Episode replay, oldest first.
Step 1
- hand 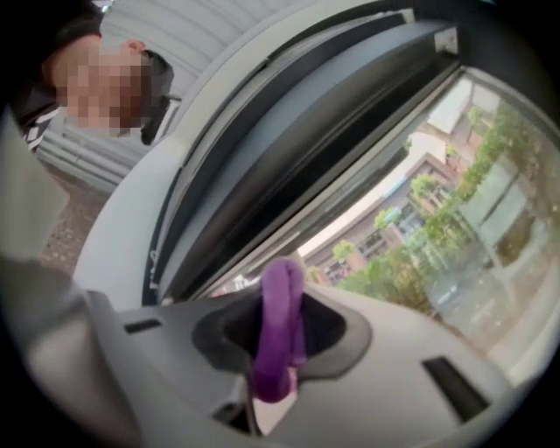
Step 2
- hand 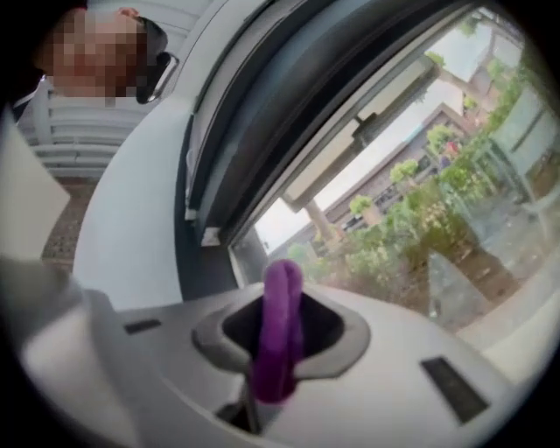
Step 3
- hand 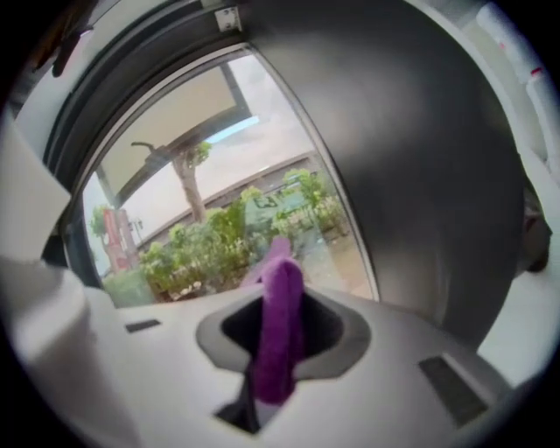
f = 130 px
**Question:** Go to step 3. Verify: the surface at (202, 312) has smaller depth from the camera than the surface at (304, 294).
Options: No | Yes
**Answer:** Yes

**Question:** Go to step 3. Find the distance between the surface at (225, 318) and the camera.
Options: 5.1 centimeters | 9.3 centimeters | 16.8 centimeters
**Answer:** 5.1 centimeters

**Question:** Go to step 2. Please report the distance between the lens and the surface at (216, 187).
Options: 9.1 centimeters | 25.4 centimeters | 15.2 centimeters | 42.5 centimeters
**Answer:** 15.2 centimeters

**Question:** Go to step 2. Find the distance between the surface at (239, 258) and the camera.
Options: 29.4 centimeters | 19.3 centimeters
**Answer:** 29.4 centimeters

